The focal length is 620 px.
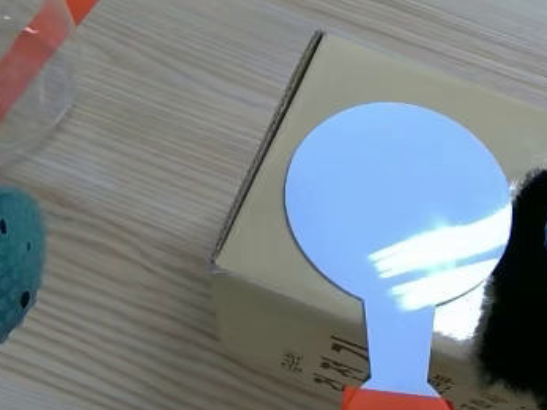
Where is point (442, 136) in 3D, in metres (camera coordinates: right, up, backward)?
(0.054, 0.022, -0.194)

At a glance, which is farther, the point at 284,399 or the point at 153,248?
the point at 153,248

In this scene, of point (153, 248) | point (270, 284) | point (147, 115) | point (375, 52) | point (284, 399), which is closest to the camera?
point (270, 284)

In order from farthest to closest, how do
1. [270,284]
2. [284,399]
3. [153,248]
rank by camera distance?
[153,248]
[284,399]
[270,284]

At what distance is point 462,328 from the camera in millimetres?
169

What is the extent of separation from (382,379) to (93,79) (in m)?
0.235

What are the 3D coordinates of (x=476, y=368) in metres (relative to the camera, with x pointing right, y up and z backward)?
(0.056, -0.045, -0.164)

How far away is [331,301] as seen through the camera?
17.2cm

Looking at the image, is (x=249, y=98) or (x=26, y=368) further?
(x=249, y=98)

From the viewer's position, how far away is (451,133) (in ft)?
0.639

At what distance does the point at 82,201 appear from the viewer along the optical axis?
0.301m

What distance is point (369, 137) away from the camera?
194mm

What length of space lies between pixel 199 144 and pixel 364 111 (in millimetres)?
135

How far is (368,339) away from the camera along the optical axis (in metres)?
0.167

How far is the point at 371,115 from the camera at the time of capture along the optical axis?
197 mm

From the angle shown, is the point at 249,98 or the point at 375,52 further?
the point at 249,98

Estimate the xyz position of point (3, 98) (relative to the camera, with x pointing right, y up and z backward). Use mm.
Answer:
(-113, 45, -276)

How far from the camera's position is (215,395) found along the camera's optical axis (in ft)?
0.859

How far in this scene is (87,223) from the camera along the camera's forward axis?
296 millimetres

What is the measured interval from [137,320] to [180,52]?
5.77 inches

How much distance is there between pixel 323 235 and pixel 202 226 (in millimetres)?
127

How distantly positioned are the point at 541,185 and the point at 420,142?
0.041m

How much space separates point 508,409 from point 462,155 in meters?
0.079
